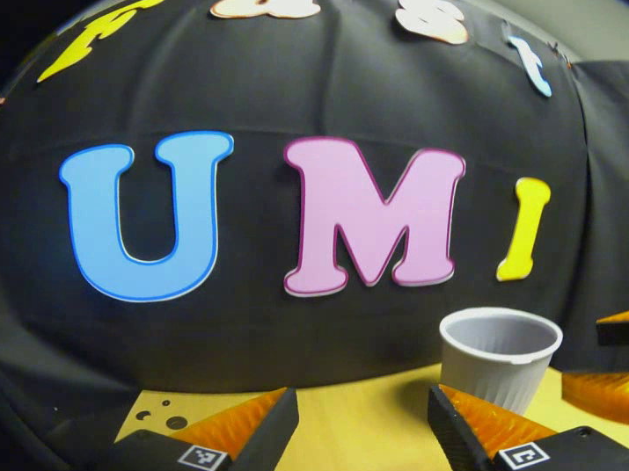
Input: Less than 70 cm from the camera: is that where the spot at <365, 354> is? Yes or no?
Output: Yes
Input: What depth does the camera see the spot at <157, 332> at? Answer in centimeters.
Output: ~41.1 cm
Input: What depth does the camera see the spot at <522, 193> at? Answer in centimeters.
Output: ~51.4 cm
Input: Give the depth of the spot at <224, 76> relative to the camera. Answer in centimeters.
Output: ~36.7 cm
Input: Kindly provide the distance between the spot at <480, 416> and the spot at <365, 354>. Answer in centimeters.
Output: ~44.8 cm
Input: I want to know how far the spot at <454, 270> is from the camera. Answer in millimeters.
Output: ~501 mm
